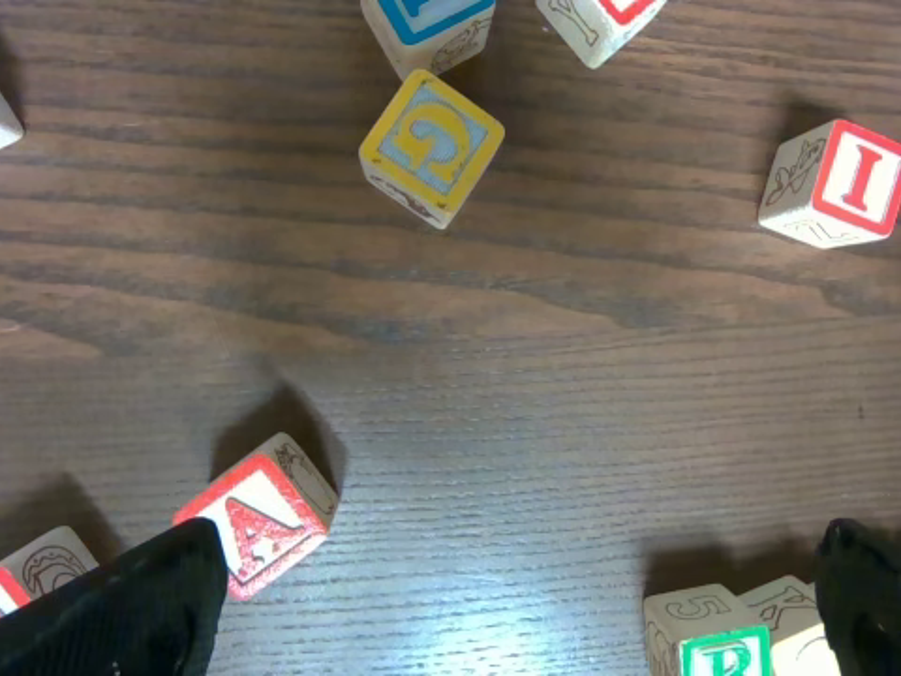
| the cube at pixel (258, 521) left or right of hand | left |
| forward distance from the gripper tips along the approach axis to the cube at pixel (258, 521) | 2 in |
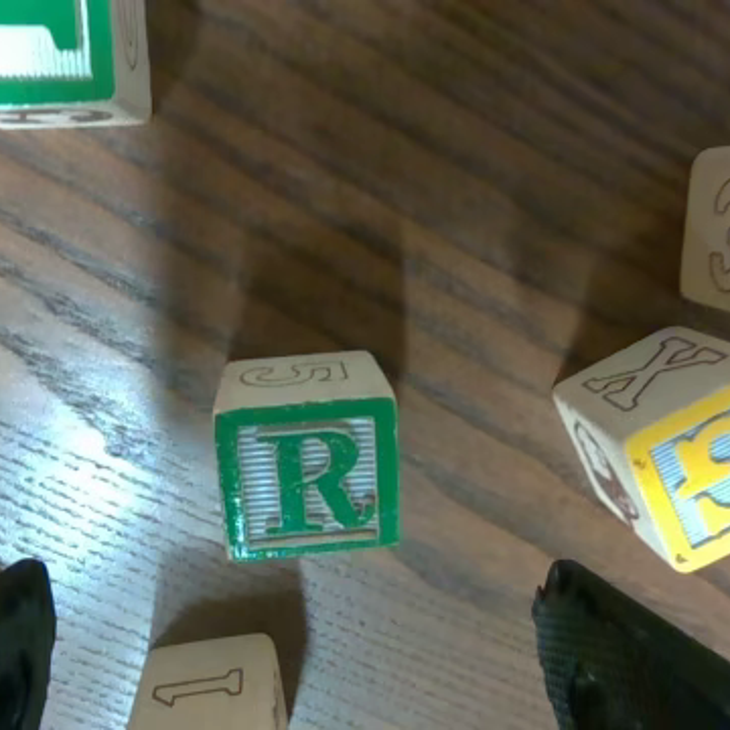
| the yellow-framed cube at pixel (710, 467) left or right of hand | right |
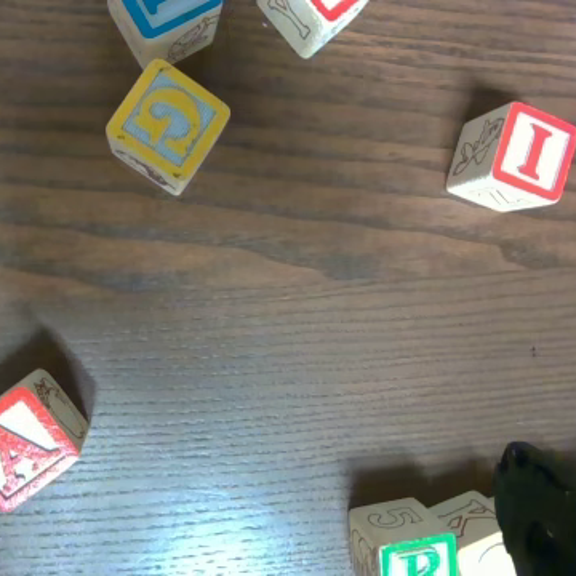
| the block at pixel (20, 440) left or right of hand | left |
